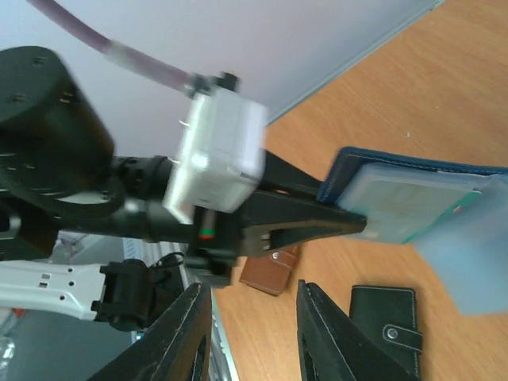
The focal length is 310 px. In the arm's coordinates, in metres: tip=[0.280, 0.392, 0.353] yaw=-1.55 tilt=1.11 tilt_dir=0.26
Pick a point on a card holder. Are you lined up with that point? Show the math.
Card holder: at (383, 311)
Spot straight below the gripper: (389, 372)
Gap right in the image: about 0.009 m
Gap up in the image: about 0.060 m
Image right, in the arm's axes = (cos(yaw), sin(yaw)) = (cos(-1.55), sin(-1.55)) = (0.021, -1.000)
Image up, in the arm's axes = (-sin(yaw), cos(yaw)) = (1.000, 0.021)
Move = gap right * image right + gap up * image up = 0.009 * (0.021, -1.000) + 0.060 * (1.000, 0.021) = (0.060, -0.008) m
Goal = tip + move = (0.280, 0.392) + (0.060, -0.008) = (0.340, 0.384) m
Length of the move = sqrt(0.060^2 + (-0.008)^2) = 0.061 m
Lined up (within 0.02 m)? 0.061 >= 0.02, so no
